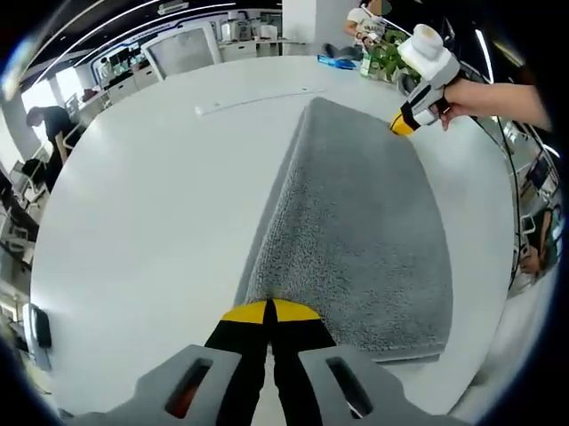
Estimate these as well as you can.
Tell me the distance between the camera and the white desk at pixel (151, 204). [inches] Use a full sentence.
The depth of the white desk at pixel (151, 204) is 6.7 inches.
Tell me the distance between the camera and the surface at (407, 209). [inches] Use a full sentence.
The depth of the surface at (407, 209) is 6.1 inches.
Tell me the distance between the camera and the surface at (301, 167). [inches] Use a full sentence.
The depth of the surface at (301, 167) is 6.8 inches.
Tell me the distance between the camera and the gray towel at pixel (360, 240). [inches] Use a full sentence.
The depth of the gray towel at pixel (360, 240) is 5.3 inches.
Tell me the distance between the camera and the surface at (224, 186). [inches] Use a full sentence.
The depth of the surface at (224, 186) is 7.2 inches.
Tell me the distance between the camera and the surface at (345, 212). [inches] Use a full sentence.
The depth of the surface at (345, 212) is 5.9 inches.
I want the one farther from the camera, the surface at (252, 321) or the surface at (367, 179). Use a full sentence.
As for the surface at (252, 321) and the surface at (367, 179), the farther away is the surface at (367, 179).
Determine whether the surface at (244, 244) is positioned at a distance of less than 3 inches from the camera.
nope
